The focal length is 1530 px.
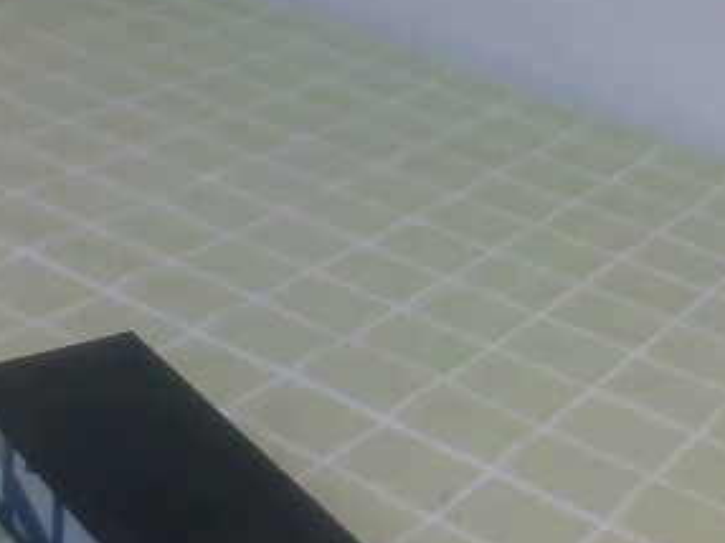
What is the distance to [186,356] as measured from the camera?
0.636 m

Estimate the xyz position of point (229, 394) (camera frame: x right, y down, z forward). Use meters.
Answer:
(-0.052, 0.049, 0.611)

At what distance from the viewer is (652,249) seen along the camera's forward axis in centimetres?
77.8

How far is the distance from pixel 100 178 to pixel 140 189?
0.022 meters

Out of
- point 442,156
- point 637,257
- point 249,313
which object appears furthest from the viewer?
point 442,156

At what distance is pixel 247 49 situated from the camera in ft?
3.238

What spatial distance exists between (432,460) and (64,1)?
1.831 feet

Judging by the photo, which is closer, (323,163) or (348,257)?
(348,257)

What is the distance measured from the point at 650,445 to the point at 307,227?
0.230m

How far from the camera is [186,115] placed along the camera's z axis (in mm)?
877

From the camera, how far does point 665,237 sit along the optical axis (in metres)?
0.793

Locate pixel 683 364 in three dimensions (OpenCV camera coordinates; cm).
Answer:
(14.2, 4.1, 67.1)

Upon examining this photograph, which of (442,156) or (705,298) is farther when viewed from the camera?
(442,156)

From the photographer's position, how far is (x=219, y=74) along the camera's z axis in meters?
0.940

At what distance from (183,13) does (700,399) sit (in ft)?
1.706

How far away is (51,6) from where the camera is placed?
3.354ft

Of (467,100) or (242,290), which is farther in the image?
(467,100)

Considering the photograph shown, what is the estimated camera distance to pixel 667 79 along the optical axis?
0.884 m

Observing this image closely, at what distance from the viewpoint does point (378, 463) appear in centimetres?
57.7

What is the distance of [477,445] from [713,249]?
24.7 cm

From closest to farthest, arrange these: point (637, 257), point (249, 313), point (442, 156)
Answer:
point (249, 313), point (637, 257), point (442, 156)

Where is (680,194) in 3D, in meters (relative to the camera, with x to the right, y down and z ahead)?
(0.177, -0.043, 0.847)

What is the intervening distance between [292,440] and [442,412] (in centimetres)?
6.5
